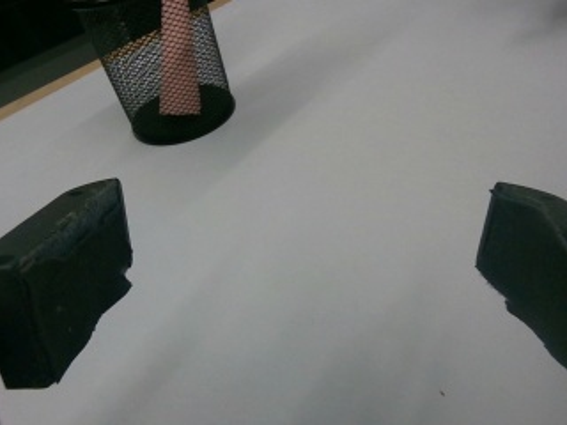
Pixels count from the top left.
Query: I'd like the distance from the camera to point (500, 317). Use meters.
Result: 0.145 meters
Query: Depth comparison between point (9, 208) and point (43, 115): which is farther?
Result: point (43, 115)
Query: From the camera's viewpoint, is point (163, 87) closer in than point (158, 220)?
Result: no
